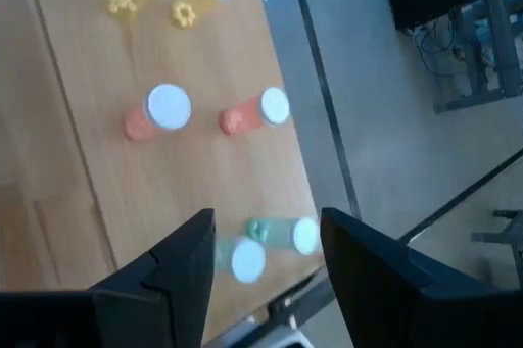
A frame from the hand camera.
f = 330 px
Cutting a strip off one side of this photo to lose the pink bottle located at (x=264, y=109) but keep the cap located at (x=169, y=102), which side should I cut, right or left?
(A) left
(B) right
B
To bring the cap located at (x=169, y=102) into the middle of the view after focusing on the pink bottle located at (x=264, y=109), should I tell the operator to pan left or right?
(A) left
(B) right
A
